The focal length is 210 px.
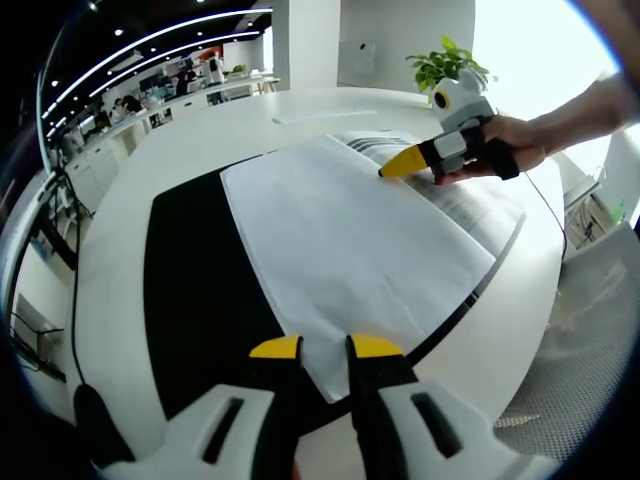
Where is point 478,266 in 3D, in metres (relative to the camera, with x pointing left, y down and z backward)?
(-0.141, 0.024, -0.153)

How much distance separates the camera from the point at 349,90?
869mm

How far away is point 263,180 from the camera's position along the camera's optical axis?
0.796 ft

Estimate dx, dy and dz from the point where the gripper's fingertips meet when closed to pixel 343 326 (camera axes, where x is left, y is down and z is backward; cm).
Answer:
(-0.9, -0.2, -1.3)

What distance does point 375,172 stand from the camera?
0.802ft

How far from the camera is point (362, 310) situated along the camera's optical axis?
13.5 centimetres

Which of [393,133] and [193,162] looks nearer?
[193,162]

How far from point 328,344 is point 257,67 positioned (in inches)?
267.97

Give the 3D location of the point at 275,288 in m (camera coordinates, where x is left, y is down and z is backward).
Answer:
(0.035, 0.035, -0.147)

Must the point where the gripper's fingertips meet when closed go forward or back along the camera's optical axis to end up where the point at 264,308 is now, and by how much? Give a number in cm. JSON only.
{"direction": "forward", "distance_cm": 2.2}

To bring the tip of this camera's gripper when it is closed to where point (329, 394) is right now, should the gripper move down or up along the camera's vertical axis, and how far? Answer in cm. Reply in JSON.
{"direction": "down", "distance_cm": 3.1}

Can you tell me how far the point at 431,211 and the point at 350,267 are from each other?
11.2cm

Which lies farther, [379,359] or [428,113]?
[428,113]

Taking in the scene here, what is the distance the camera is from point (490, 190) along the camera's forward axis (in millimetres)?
239

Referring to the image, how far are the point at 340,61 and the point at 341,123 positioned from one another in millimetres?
3553

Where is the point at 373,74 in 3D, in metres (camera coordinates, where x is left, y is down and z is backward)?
(-0.746, -2.476, -2.382)

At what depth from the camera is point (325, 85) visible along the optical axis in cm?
242.9

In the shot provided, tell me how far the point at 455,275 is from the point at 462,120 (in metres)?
0.182

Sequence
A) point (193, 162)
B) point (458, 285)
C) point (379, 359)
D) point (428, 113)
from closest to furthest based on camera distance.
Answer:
point (379, 359) < point (458, 285) < point (193, 162) < point (428, 113)

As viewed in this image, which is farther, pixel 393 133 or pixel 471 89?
pixel 393 133

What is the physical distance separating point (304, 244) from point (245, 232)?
5.8cm

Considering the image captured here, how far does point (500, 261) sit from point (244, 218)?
27.1cm

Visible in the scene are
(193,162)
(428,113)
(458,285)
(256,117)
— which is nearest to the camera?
(458,285)

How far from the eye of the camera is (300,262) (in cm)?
16.3

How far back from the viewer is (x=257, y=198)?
0.721 feet

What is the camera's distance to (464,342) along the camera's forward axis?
115 mm

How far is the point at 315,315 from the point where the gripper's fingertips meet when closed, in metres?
0.022
